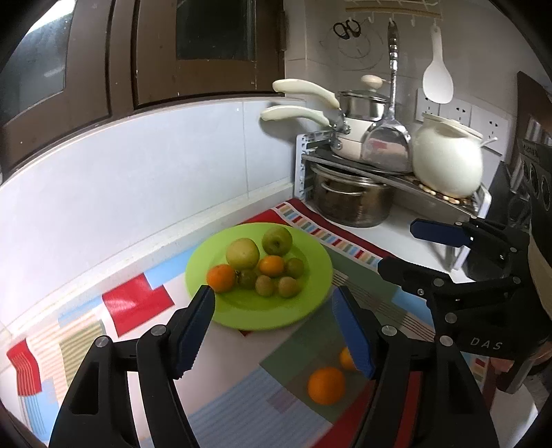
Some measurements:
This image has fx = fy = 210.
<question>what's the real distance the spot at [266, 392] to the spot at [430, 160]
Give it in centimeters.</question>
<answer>Straight line: 39.4 cm.</answer>
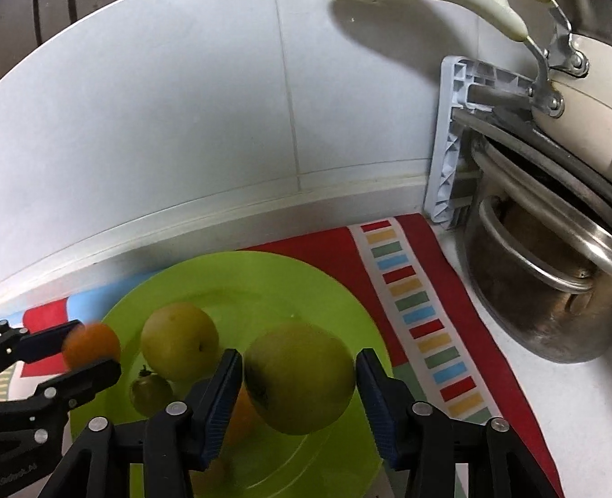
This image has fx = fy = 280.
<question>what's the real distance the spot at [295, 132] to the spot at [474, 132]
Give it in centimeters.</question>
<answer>Straight line: 13.8 cm.</answer>
